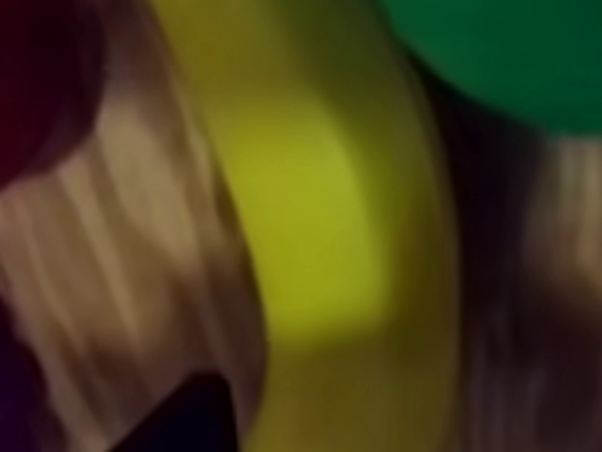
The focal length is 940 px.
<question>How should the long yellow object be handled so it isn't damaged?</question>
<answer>Grip it gently around the middle.</answer>
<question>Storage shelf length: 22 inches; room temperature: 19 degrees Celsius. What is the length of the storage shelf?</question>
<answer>22 inches</answer>
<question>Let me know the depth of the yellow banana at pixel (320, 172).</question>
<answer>approx. 14.0 centimetres</answer>
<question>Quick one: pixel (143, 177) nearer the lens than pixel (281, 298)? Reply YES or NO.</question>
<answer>NO</answer>
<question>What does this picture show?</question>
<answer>A blurry close-up of a curved yellow object that looks like a banana on a wood-grain surface, with part of a green object and a dark red object at the edges.</answer>
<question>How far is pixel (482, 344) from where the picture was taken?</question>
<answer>approx. 18.9 centimetres</answer>
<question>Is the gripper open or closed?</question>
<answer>It's not clear from this photo, as only a dark pointed shape at the bottom edge might be part of the gripper.</answer>
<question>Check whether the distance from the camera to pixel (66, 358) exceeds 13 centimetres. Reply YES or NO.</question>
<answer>YES</answer>
